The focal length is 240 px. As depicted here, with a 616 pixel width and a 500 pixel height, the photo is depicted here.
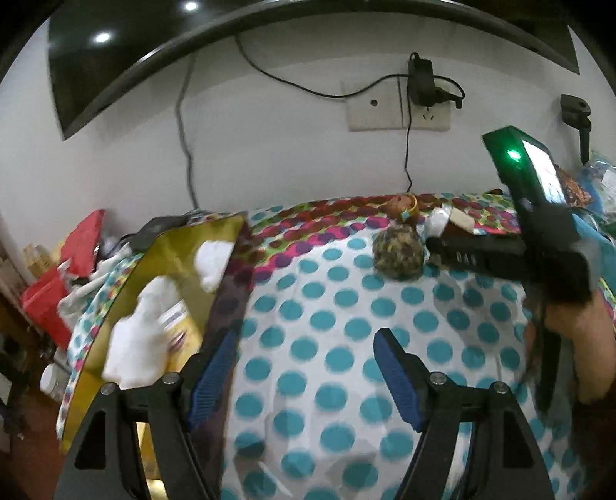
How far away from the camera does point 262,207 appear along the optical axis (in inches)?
16.61

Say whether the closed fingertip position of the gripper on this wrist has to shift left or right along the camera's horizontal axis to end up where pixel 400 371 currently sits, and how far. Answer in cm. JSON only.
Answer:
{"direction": "right", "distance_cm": 3.7}

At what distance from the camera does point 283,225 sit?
35.8 cm

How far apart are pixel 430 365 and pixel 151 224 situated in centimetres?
52.2

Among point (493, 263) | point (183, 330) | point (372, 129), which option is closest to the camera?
point (493, 263)

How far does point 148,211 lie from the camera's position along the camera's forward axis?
445 mm

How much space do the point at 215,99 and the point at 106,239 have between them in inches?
16.94

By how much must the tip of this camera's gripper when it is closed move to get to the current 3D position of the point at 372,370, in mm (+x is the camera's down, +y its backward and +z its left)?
(49, -40, -55)

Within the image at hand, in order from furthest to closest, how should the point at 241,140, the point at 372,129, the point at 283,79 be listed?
the point at 241,140 → the point at 372,129 → the point at 283,79

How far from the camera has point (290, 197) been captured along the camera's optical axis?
1.325ft

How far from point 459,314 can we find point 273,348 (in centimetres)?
17.8

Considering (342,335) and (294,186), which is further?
(294,186)

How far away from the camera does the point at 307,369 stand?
7.21 inches

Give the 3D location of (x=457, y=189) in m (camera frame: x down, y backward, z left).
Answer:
(-0.139, -0.349, -0.280)

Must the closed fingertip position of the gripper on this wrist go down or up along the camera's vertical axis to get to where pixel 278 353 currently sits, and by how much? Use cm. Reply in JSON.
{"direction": "down", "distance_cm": 4.3}

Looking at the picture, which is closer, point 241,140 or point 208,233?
point 208,233

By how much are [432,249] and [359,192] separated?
8.01 inches

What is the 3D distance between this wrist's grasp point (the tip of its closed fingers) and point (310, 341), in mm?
80

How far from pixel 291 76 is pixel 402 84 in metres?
0.164

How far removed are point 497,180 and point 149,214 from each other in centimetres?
73.8

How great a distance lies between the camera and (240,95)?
0.288 m

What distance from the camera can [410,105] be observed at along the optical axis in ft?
0.877

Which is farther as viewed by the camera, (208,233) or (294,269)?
(208,233)

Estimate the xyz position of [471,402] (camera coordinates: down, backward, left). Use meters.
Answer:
(0.048, -0.057, -0.059)

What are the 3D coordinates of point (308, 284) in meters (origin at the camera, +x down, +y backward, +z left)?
(0.021, -0.255, -0.005)

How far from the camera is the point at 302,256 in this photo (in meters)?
0.292

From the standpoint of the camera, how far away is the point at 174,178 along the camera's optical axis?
15.39 inches
